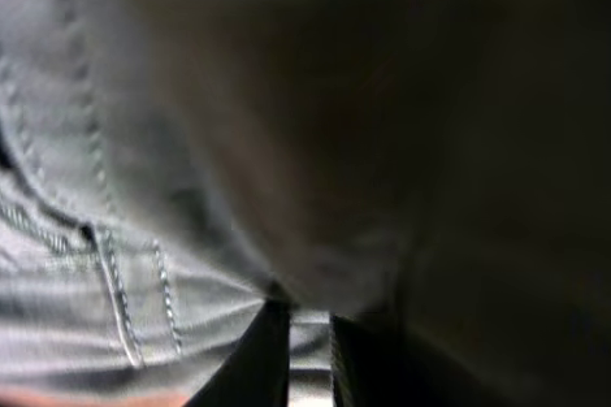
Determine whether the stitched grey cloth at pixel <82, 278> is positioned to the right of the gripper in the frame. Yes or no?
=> No
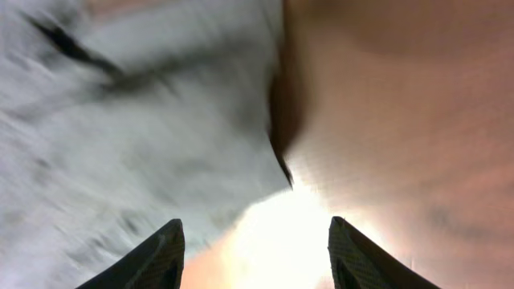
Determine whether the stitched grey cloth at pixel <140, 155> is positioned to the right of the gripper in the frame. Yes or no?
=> No
